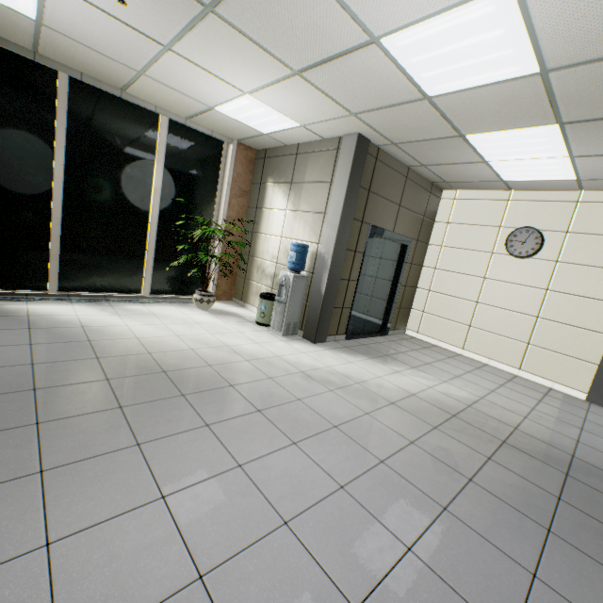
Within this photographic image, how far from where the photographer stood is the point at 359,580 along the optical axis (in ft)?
4.83

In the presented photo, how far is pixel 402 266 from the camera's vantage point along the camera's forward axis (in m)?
6.23

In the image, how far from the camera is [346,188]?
15.0 feet

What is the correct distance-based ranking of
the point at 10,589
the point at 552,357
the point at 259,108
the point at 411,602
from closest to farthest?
the point at 10,589 → the point at 411,602 → the point at 259,108 → the point at 552,357

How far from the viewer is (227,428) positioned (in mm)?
2414

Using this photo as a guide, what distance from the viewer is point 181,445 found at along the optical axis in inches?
83.9

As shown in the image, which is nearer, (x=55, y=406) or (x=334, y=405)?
(x=55, y=406)

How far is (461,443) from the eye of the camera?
2.88m

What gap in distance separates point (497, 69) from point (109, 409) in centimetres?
424

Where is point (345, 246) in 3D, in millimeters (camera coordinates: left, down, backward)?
(-709, -892, -4879)

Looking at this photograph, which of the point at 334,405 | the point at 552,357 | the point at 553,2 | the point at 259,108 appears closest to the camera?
the point at 553,2

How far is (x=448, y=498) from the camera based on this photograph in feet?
6.98

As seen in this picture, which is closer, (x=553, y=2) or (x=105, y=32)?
(x=553, y=2)

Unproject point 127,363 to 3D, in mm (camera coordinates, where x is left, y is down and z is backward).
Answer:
(1804, 640, -3129)

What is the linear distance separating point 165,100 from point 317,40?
3128 millimetres

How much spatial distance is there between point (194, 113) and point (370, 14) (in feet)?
12.1

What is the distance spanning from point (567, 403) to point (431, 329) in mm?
2595

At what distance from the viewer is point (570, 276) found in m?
5.05

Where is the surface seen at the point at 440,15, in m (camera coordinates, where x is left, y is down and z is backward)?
(-0.99, -2.04, -2.15)

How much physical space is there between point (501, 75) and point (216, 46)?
270cm

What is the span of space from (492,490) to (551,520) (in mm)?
365

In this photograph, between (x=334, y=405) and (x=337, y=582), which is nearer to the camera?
(x=337, y=582)

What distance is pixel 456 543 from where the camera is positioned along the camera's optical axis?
1.79m
